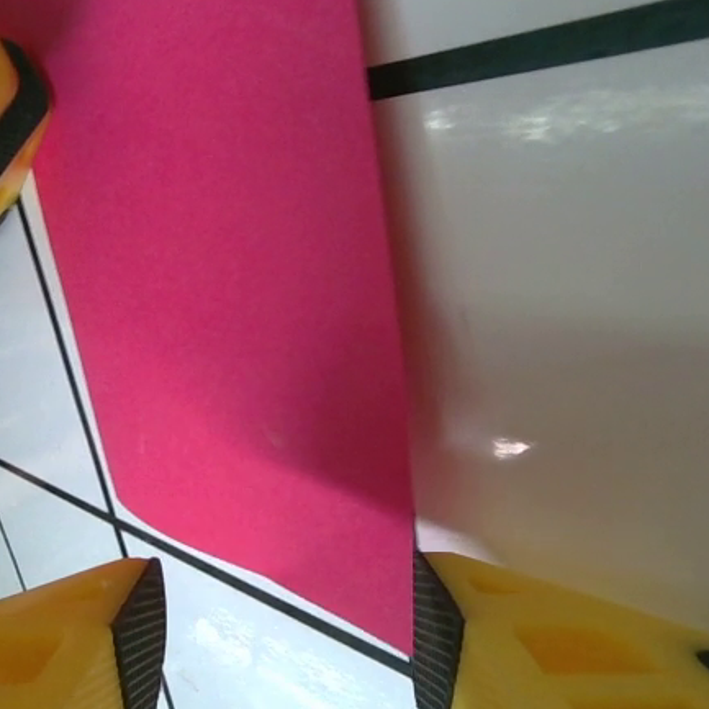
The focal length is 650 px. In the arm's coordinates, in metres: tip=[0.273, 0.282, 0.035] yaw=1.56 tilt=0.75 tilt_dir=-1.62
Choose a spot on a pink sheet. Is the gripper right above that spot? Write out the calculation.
Pink sheet: at (208, 166)
Going straight down, the gripper lands at: (377, 511)
Offset right in the picture ≈ -0.036 m
Offset up in the picture ≈ 0.054 m
Picture right, in the arm's axes = (cos(yaw), sin(yaw)) = (cos(1.56), sin(1.56)) = (0.011, 1.000)
Picture up, in the arm's axes = (-sin(yaw), cos(yaw)) = (-1.000, 0.011)
Move = offset right × picture right + offset up × picture up = -0.036 × (0.011, 1.000) + 0.054 × (-1.000, 0.011) = (-0.054, -0.035) m
Target = tip + move = (0.273, 0.282) + (-0.054, -0.035) = (0.219, 0.247) m
Distance to move = √((-0.054)² + (-0.035)²) = 0.064 m
Lined up (within 0.02 m)? 0.064 ≥ 0.02, so no
